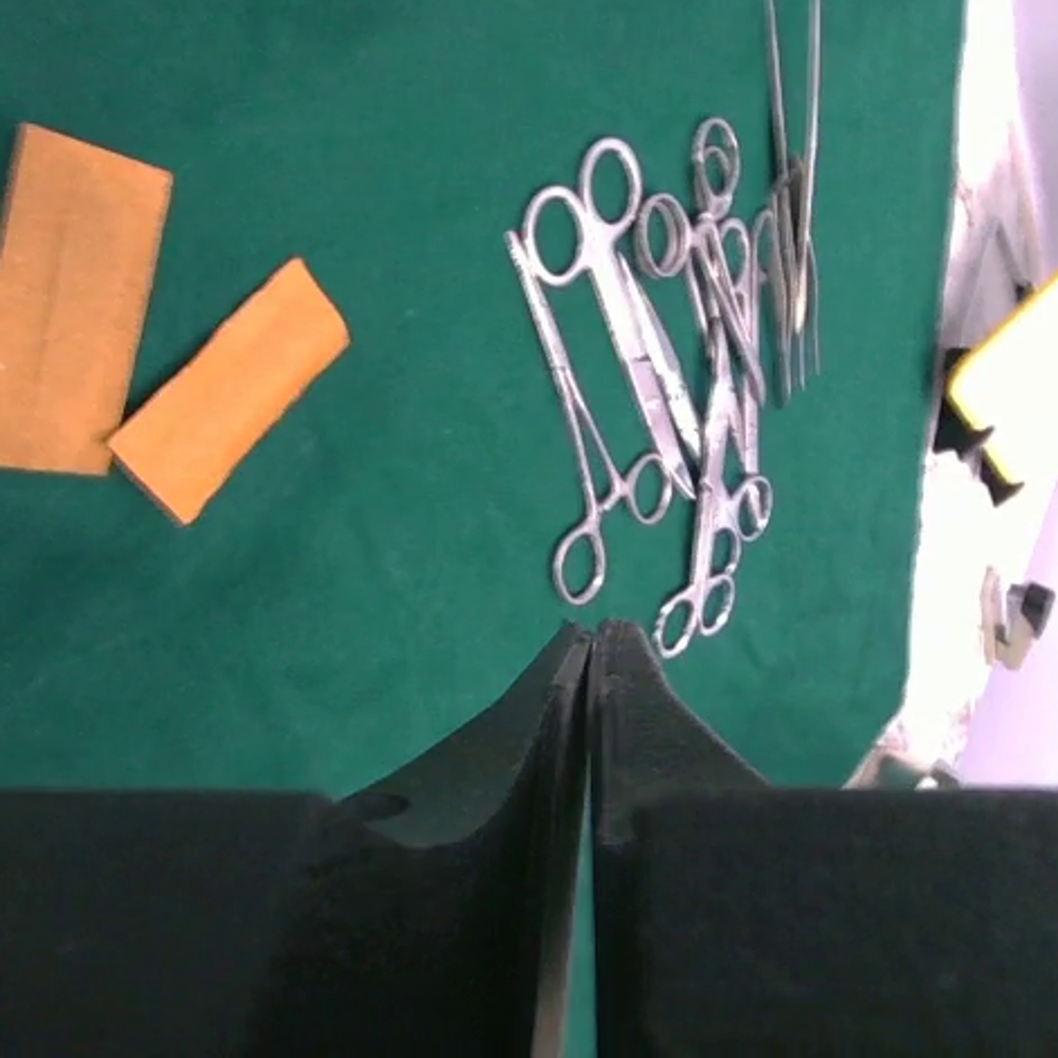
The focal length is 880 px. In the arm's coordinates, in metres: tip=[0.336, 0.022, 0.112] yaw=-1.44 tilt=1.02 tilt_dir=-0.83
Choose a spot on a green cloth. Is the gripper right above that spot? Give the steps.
Green cloth: pixel (362, 126)
Spot straight below the gripper: (273, 524)
Error right in the image ≈ 0.033 m
Error up in the image ≈ 0.085 m
Image right, in the arm's axes = (cos(yaw), sin(yaw)) = (cos(-1.44), sin(-1.44)) = (0.130, -0.991)
Image up, in the arm's axes = (-sin(yaw), cos(yaw)) = (0.991, 0.130)
Move = error right · image right + error up · image up = 0.033 · (0.130, -0.991) + 0.085 · (0.991, 0.130) = (0.089, -0.022) m
Goal = tip + move = (0.336, 0.022) + (0.089, -0.022) = (0.425, 0.000) m
Length of the move = √(0.089² + (-0.022)²) = 0.092 m
Lined up (within 0.02 m)? 0.092 ≥ 0.02, so no
